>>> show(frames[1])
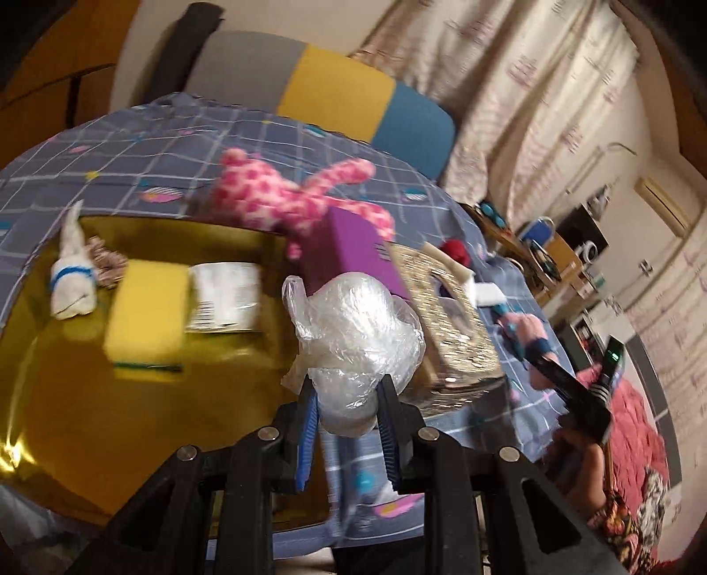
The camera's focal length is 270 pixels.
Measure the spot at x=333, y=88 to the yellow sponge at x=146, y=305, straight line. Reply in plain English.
Close to 98.2 cm.
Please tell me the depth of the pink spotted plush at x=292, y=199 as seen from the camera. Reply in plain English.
Around 29.6 cm.
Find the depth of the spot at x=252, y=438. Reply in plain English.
Somewhere near 7.2 cm.
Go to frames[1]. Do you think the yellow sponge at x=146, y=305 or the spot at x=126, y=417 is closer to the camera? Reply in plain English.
The spot at x=126, y=417 is in front.
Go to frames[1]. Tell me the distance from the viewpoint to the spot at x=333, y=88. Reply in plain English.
The camera is 74.8 cm from the spot at x=333, y=88.
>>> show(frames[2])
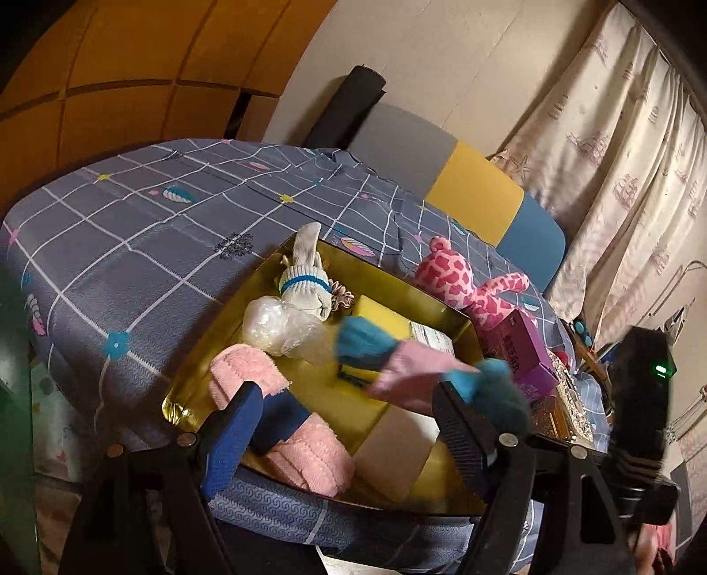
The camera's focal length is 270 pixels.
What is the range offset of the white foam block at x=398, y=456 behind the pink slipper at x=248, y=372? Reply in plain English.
My estimate is 3.3 cm.
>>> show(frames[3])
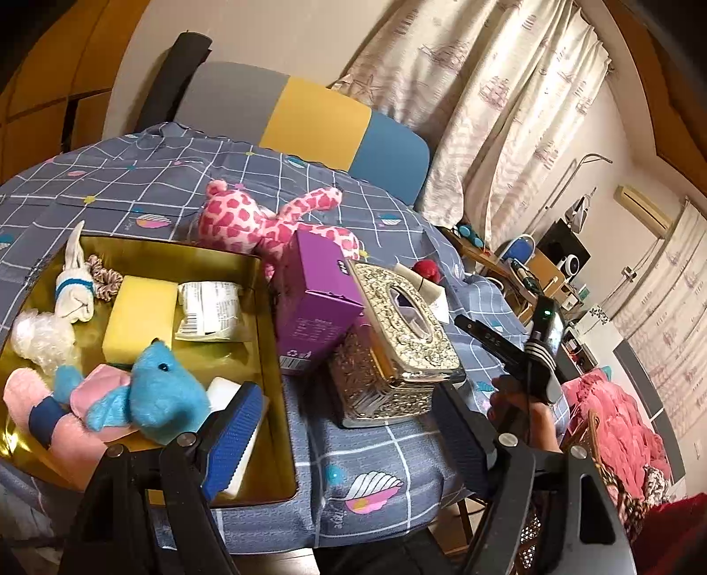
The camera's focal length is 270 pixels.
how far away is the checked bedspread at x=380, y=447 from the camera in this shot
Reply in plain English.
About 26.3 cm from the camera.
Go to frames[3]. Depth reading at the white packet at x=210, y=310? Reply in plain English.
Somewhere near 26.2 cm.
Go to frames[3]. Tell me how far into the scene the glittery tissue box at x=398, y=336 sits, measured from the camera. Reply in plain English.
Estimated at 24.3 cm.
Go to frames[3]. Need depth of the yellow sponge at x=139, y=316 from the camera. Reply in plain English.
Looks like 20.9 cm.
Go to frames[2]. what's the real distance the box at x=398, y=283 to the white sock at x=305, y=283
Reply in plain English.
I get 13.8 cm.
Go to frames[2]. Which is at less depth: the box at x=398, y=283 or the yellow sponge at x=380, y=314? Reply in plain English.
That would be the yellow sponge.
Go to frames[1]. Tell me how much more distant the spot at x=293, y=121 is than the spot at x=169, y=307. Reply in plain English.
By about 47.8 cm.
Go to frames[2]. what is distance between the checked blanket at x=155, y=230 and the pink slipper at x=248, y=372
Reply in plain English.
About 25.4 cm.
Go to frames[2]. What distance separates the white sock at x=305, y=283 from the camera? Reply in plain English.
Close to 27.1 cm.
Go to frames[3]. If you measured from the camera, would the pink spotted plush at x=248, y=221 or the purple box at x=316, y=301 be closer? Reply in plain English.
The purple box, by the look of it.
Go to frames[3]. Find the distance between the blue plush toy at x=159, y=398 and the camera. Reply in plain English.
It's roughly 13.0 cm from the lens.
